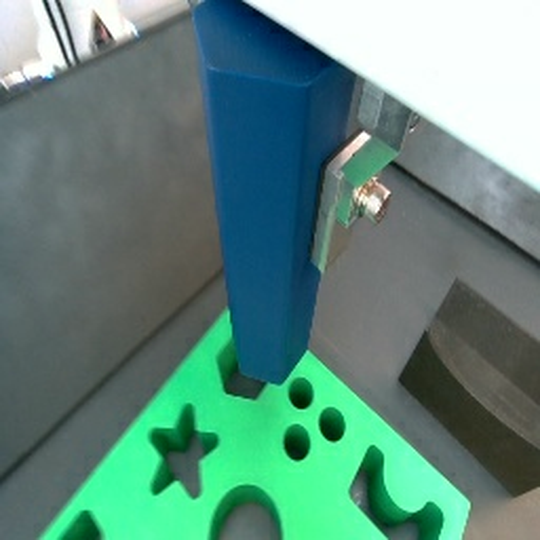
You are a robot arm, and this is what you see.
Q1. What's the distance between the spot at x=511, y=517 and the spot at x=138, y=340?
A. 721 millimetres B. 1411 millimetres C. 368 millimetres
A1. C.

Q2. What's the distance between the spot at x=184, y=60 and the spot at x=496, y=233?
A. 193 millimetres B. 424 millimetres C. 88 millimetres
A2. B.

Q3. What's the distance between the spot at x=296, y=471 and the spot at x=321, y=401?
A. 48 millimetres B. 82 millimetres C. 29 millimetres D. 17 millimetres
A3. A.

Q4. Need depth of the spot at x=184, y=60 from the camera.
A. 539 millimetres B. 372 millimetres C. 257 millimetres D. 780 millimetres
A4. B.

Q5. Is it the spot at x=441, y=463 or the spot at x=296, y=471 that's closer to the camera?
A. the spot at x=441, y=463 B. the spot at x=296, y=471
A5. B.

